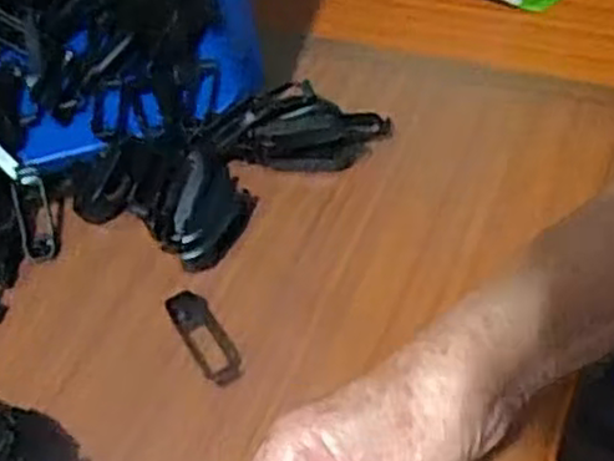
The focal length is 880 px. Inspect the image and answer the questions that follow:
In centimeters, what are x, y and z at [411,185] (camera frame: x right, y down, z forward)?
(6.2, -2.7, 51.4)

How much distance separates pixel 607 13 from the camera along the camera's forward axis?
609 millimetres

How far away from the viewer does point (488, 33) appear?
60.3 cm

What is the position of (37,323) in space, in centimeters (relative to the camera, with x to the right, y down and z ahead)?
(-14.3, 4.9, 47.2)

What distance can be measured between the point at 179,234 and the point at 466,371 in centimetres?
22.4

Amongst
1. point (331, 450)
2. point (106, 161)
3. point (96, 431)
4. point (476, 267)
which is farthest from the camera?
point (106, 161)

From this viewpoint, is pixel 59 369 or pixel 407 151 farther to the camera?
pixel 407 151

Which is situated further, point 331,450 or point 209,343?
point 209,343

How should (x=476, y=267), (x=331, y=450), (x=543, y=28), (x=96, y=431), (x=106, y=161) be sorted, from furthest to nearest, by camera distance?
(x=543, y=28), (x=106, y=161), (x=476, y=267), (x=96, y=431), (x=331, y=450)

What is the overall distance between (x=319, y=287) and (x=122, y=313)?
106mm

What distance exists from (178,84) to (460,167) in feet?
0.61

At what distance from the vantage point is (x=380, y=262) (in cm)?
48.5

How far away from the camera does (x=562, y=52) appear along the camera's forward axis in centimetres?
57.8

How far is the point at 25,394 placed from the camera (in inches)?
17.35

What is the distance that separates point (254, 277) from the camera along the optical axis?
0.48 m

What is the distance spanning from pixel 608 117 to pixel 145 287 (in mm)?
294

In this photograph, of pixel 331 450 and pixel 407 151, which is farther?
pixel 407 151

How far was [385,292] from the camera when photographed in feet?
1.55

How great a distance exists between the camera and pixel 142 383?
1.436 feet

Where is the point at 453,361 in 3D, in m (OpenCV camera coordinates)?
(0.051, 0.046, 0.303)

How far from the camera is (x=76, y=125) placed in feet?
1.79

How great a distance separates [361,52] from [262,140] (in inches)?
4.32

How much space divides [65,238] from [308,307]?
15.2 centimetres
